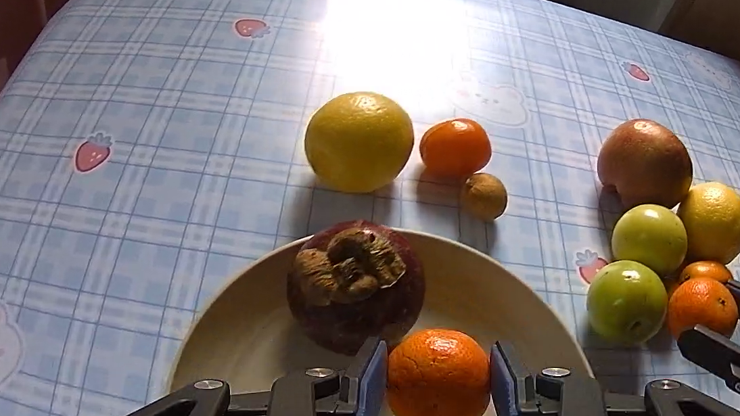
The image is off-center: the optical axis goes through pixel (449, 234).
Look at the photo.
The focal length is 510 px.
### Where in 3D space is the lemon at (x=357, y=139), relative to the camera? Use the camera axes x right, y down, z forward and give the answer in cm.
(-3.9, -4.6, 24.9)

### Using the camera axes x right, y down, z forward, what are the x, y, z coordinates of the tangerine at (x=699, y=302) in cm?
(13.0, 3.5, 22.4)

